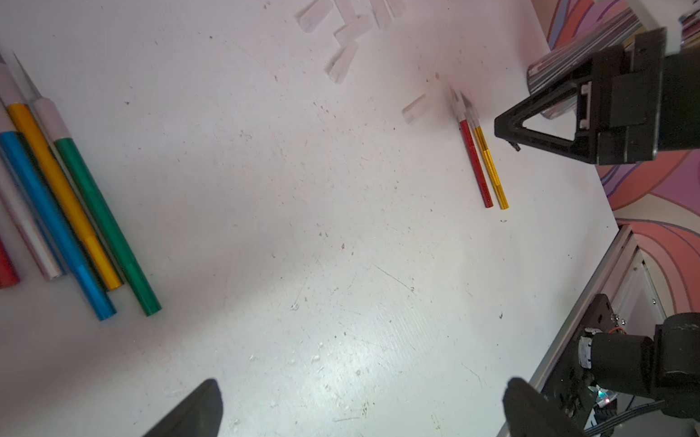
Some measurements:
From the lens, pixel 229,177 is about 20.1 centimetres away.
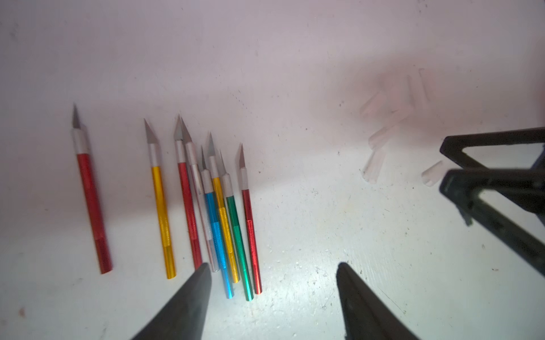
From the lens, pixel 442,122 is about 26.4 centimetres away.
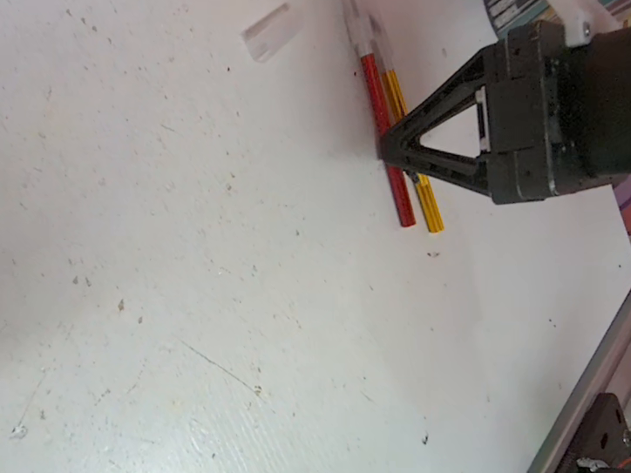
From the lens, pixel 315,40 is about 32.5 centimetres away.
